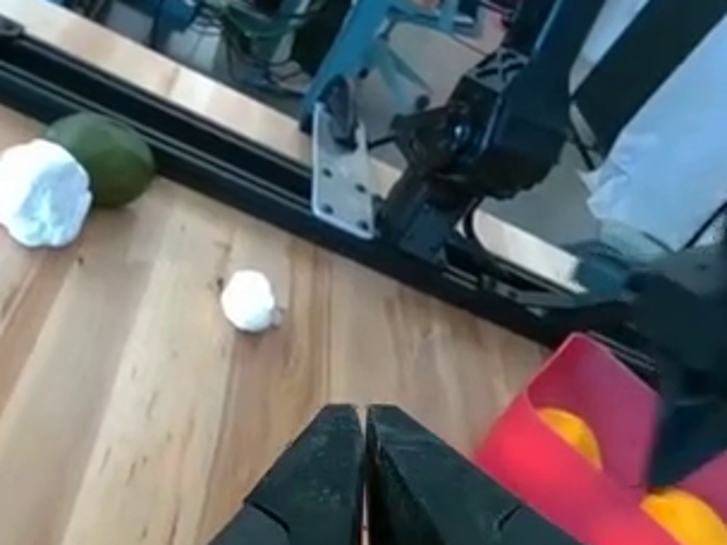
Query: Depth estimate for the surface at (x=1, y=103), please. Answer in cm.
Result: About 50.7 centimeters.
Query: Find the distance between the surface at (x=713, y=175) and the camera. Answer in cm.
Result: About 334.7 centimeters.
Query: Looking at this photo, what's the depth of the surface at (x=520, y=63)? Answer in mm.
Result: About 521 millimeters.
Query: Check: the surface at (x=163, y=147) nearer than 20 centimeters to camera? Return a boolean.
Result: False
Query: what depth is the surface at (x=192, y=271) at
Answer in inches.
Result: About 18.9 inches.
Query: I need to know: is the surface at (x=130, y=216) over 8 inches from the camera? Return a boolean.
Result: True
